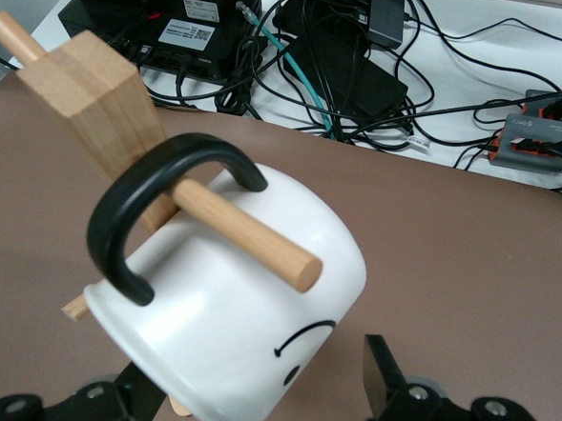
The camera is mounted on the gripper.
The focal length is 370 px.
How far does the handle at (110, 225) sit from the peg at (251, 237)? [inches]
1.7
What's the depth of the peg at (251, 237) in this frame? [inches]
3.8
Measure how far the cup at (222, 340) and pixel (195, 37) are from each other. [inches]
20.8
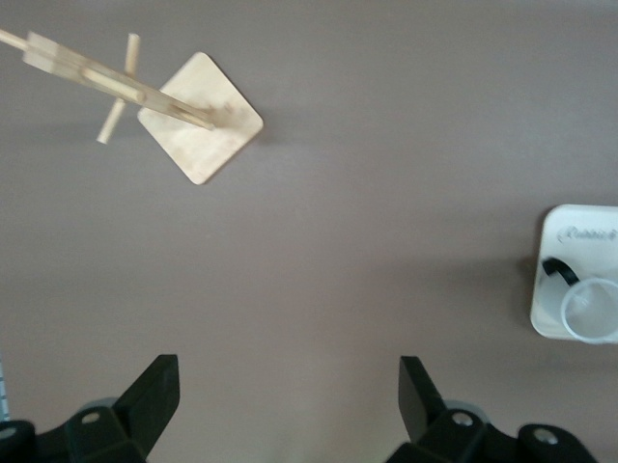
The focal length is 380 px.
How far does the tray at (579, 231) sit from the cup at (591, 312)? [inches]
5.1
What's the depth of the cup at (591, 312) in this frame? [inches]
23.5
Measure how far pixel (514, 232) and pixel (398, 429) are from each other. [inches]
15.9
